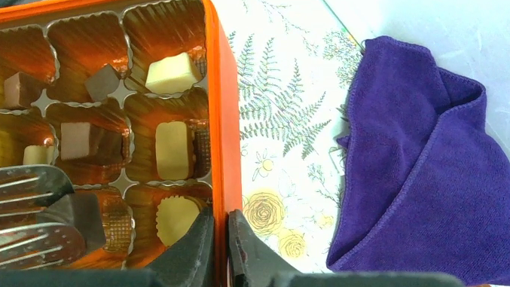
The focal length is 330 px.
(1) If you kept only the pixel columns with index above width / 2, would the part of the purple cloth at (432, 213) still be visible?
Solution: yes
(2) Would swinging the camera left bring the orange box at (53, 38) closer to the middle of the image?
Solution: yes
